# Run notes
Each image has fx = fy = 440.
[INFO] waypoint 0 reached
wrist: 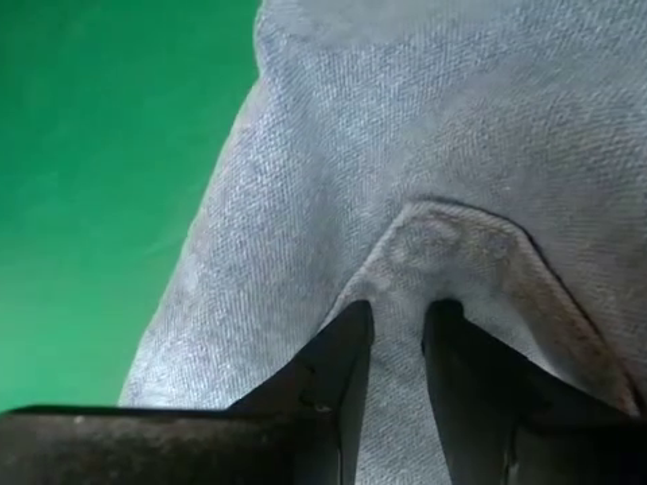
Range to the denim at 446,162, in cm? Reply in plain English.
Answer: Depth: 9.6 centimeters.
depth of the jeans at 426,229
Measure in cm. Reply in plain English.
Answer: Its depth is about 9.8 centimeters.
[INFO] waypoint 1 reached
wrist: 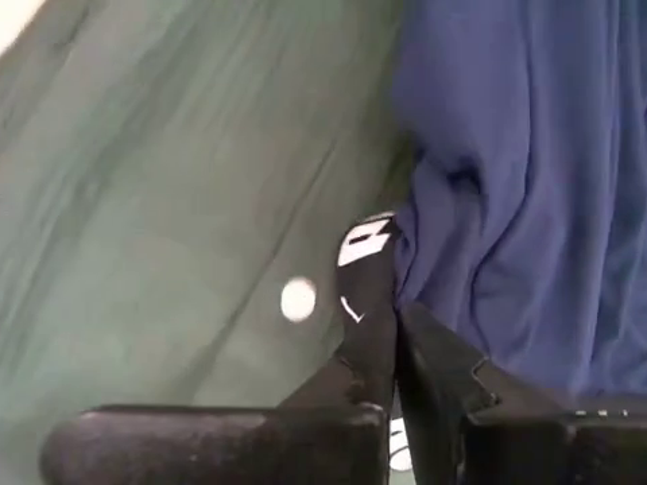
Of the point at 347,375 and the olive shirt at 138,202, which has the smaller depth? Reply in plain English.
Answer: The point at 347,375 is closer to the camera.
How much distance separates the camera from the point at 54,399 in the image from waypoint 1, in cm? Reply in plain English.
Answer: 14.2 centimeters or so.
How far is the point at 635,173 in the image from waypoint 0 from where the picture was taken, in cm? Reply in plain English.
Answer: 7.8 centimeters from the camera.
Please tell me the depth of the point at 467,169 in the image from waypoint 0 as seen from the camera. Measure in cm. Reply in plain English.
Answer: It's 9.4 centimeters away.
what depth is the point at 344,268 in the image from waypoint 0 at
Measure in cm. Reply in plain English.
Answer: 11.0 centimeters or so.
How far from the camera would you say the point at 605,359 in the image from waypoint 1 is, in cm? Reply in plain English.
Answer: The camera is 23.8 centimeters from the point at 605,359 in the image from waypoint 1.
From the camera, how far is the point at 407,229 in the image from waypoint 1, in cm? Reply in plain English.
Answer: Depth: 13.2 centimeters.
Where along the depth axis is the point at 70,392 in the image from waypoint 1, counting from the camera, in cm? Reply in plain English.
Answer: 14.2 centimeters.
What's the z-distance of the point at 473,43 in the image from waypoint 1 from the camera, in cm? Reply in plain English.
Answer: I'd estimate 12.7 centimeters.
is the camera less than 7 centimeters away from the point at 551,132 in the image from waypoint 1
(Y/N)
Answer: N
